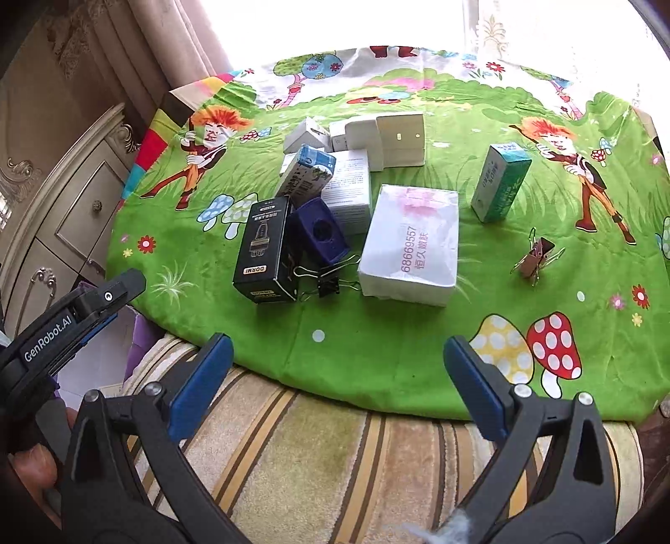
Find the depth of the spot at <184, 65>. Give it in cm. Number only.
34.7

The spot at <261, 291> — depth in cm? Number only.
18.6

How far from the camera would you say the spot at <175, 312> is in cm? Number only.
22.0

